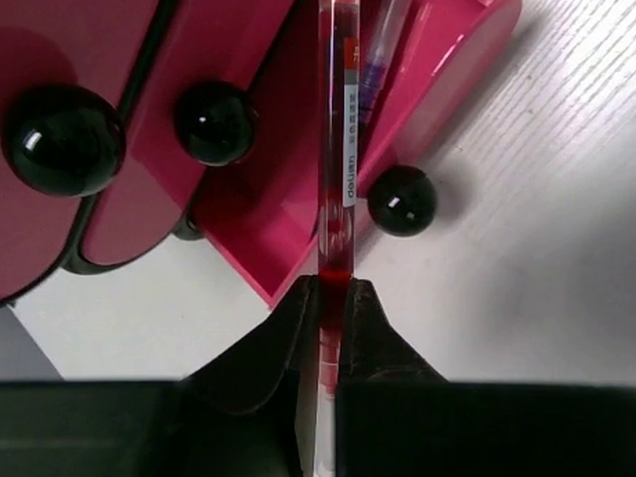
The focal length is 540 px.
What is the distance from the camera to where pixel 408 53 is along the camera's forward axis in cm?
23.3

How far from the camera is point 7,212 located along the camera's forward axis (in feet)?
0.572

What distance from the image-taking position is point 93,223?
8.37 inches

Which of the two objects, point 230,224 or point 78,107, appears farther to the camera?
point 230,224

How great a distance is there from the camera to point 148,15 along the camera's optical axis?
156 millimetres

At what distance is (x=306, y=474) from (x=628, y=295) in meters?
0.183

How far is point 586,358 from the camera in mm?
236

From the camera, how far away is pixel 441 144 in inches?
9.83

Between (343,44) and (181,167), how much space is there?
0.390 ft

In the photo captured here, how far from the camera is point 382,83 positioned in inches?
9.18

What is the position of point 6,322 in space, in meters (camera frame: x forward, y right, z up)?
(0.556, -0.307, -0.083)

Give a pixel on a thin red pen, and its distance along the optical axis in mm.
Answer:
(340, 129), 132 mm

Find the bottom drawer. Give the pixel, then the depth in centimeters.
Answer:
(466, 39), 17.7 centimeters

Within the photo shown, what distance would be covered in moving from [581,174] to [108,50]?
18.2 centimetres

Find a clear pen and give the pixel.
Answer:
(383, 36)

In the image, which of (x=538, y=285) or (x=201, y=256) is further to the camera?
(x=201, y=256)

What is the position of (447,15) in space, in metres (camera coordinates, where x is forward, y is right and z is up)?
(0.220, 0.054, 0.092)

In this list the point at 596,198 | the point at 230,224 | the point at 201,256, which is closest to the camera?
the point at 596,198

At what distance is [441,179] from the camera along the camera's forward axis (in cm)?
25.4

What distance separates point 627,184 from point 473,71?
0.077 meters
